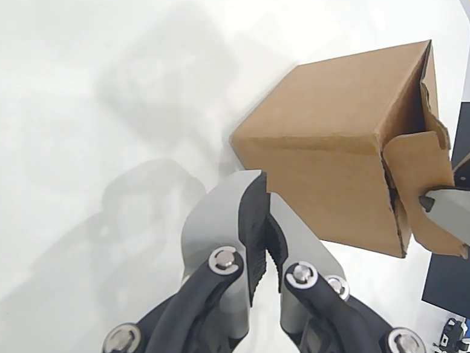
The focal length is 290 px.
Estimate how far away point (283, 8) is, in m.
0.178
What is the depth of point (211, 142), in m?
0.160
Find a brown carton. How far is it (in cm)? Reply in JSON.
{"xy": [349, 138], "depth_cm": 11.7}
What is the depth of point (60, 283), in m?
0.118
